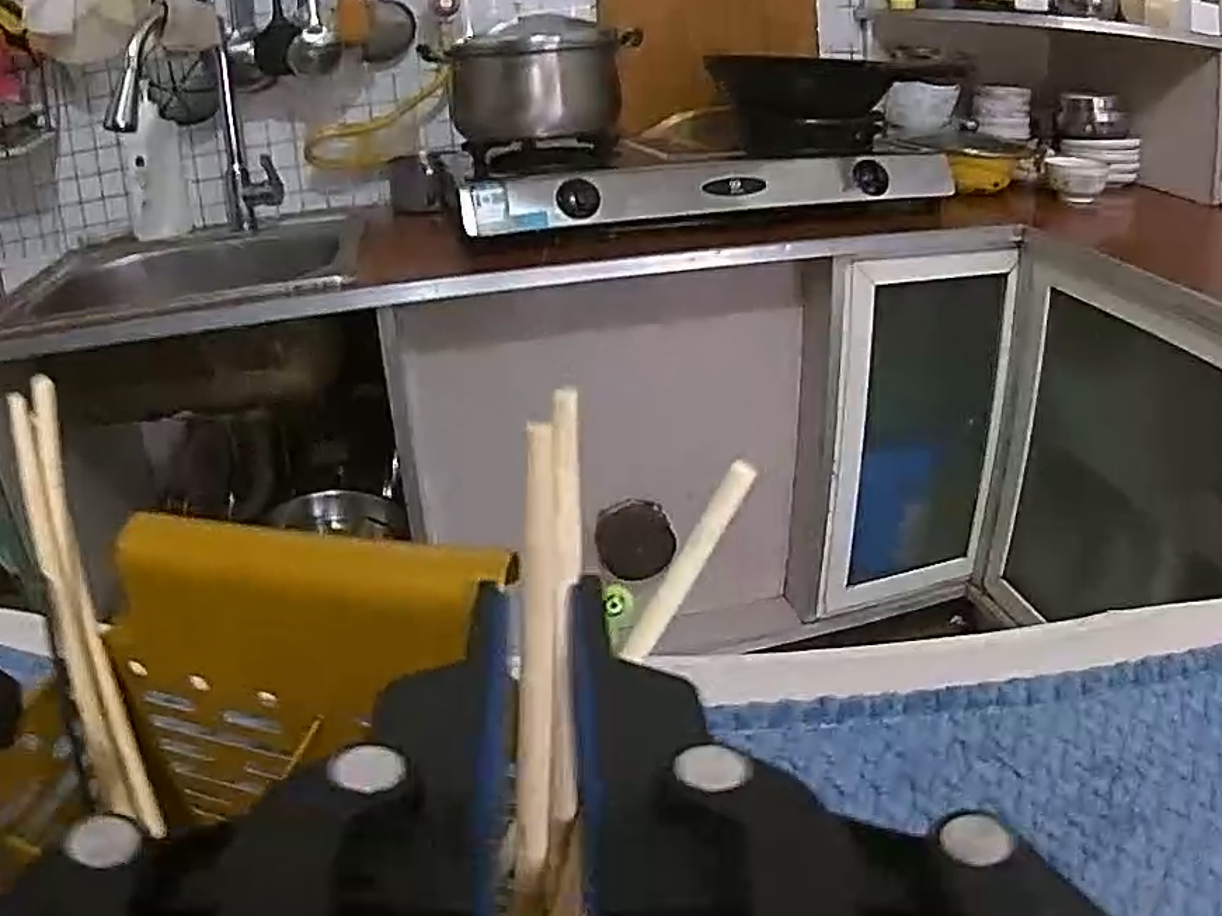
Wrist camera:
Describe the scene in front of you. You are in a kitchen with a reddish-brown counter that holds a sink, a two-burner gas stove with cookware on it, and some stacked white dishes. Utensils hang on the tiled wall, and there are cabinets with dark panels below the counter. In the foreground, your black gripper is holding pale sticks near a mustard-yellow slotted holder and a blue textured cloth.
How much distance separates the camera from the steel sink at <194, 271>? 114.2 cm
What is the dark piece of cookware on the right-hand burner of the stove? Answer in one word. Wok
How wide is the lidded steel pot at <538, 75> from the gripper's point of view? 23.0 cm
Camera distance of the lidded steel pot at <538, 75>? 110.3 cm
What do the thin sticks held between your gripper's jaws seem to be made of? They seem to be made of light-coloured wood or bamboo.
